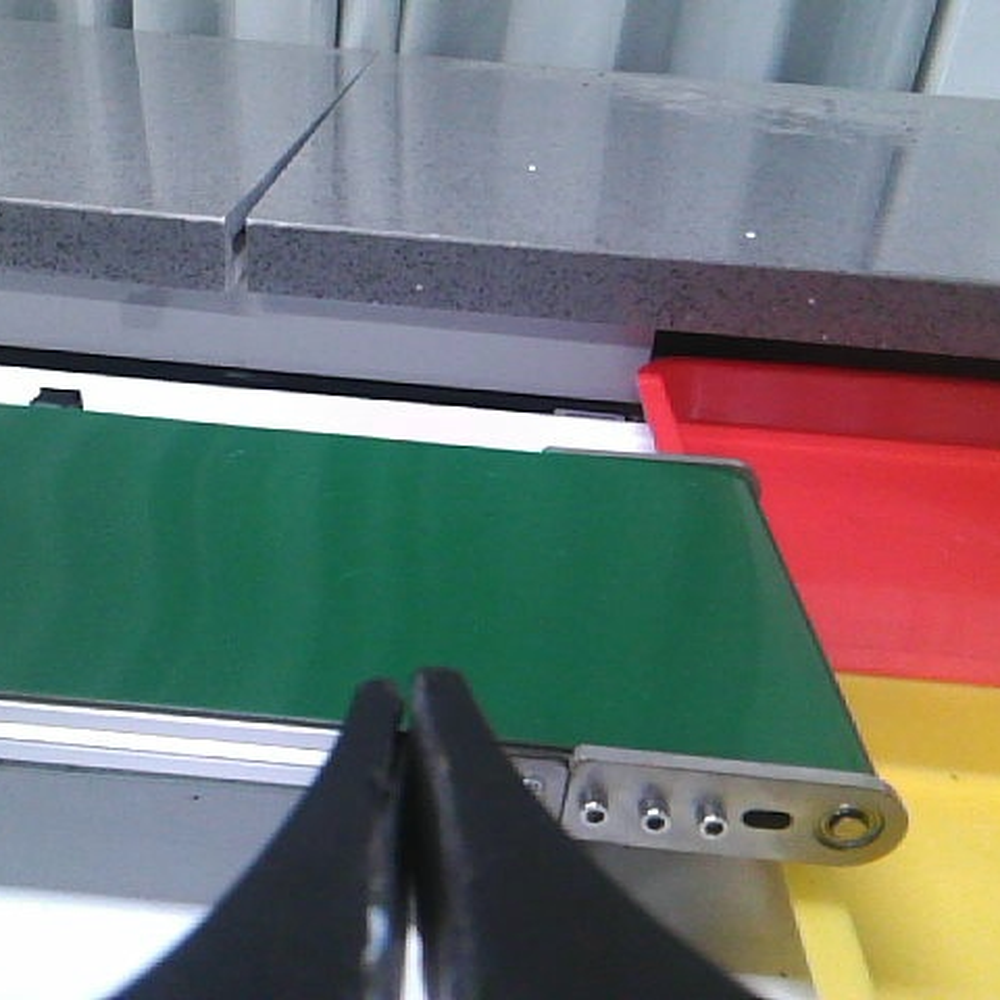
Should you shift left or right to be lined up with the yellow tray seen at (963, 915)?

right

how far do the fingers have to go forward to get to the yellow tray

roughly 136 mm

